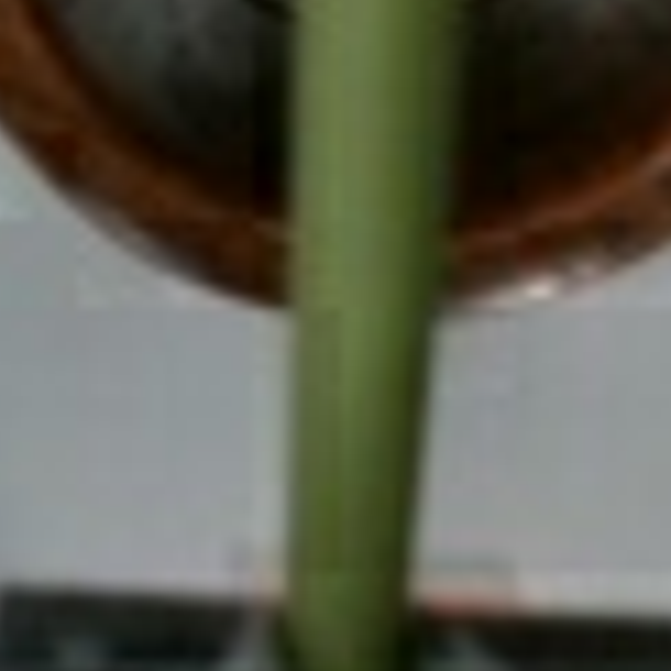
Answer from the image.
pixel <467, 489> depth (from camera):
13 inches.
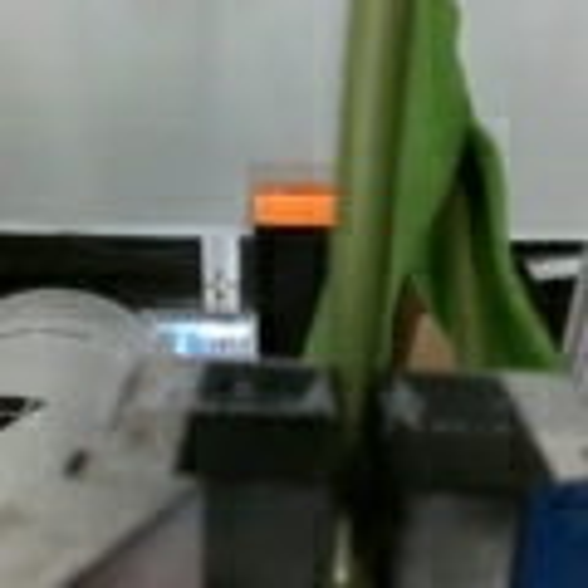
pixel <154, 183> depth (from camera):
13 inches.
